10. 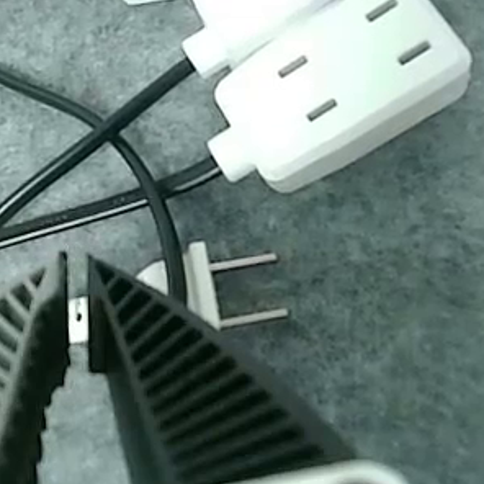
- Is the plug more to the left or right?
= right
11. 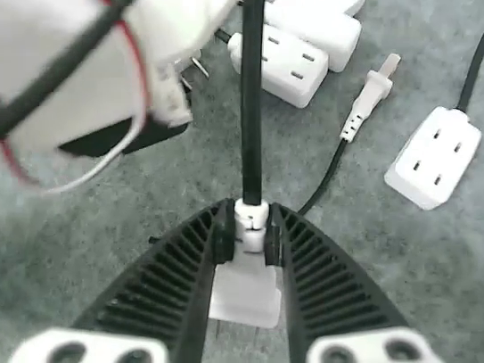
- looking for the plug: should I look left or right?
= right
